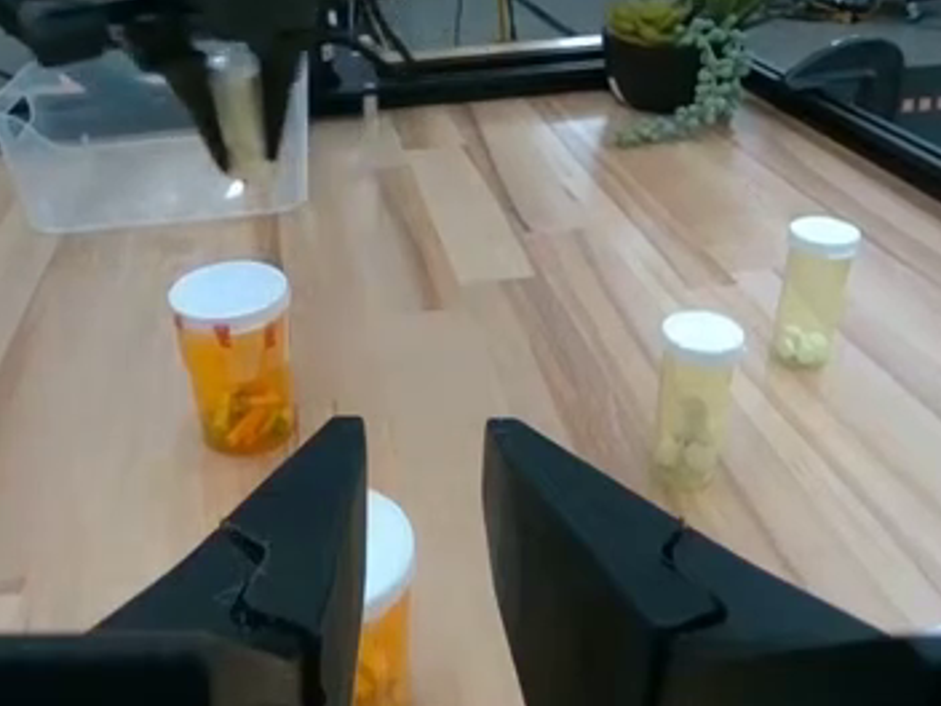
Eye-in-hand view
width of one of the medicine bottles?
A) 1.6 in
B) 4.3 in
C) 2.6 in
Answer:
A) 1.6 in
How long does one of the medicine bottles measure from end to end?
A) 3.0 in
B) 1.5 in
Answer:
A) 3.0 in
